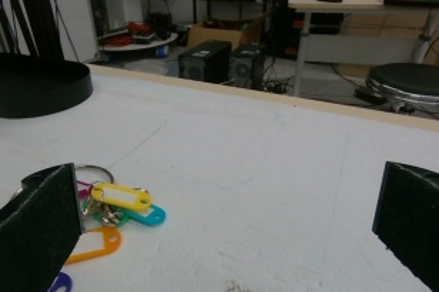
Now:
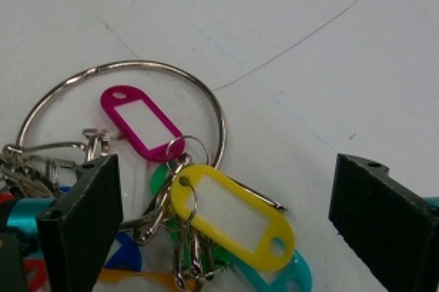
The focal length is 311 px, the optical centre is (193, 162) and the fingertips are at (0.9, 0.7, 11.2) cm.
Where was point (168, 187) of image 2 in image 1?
[90, 196]
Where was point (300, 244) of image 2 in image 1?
[154, 201]
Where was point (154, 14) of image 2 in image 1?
[66, 151]
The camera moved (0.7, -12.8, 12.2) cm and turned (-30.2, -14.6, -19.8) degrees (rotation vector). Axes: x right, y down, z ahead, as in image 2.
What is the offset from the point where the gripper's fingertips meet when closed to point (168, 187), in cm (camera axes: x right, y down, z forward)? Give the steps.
Match in image 1: (90, 196)
Lens distortion: small
Without the rotation = (90, 196) rotated by (30.2, 14.6, 19.8) degrees = (191, 2)
Shift in y = 2 - 187 = -185 px
Pixels from centre = 2 - 162 = -160 px
Depth = (focal length * move down - pixels from centre * move ahead) / shift = (311 * (-12.8) - (-160) * 12.2) / (-185) = (-3980.8 - (-1952)) / (-185) = -2028.8 / (-185) = 11.0 cm
Right of the camera = (x - centre x) * depth / focal length = (168 - 193) * 11.0 / 311 = -0.9 cm
Down from the camera = (y - centre y) * depth / focal length = (187 - 162) * 11.0 / 311 = 0.9 cm
Offset = (right, down, depth) - fingertips = (-0.9, 0.9, 11.0) - (0.9, 0.7, 11.2) = (-1.8, 0.2, -0.2) cm
If I closed now, would that point be between the fingertips? yes
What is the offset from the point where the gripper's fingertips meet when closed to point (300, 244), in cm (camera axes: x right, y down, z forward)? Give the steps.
Match in image 1: (154, 201)
Lens distortion: small
Without the rotation = (154, 201) rotated by (30.2, 14.6, 19.8) degrees = (253, 30)
Shift in y = 30 - 244 = -214 px
Pixels from centre = 30 - 162 = -132 px
Depth = (focal length * move down - pixels from centre * move ahead) / shift = (311 * (-12.8) - (-132) * 12.2) / (-214) = (-3980.8 - (-1610.4)) / (-214) = -2370.4 / (-214) = 11.1 cm
Right of the camera = (x - centre x) * depth / focal length = (300 - 193) * 11.1 / 311 = 3.8 cm
Down from the camera = (y - centre y) * depth / focal length = (244 - 162) * 11.1 / 311 = 2.9 cm
Offset = (right, down, depth) - fingertips = (3.8, 2.9, 11.1) - (0.9, 0.7, 11.2) = (2.9, 2.2, -0.1) cm
If I closed now, would that point be between the fingertips? no
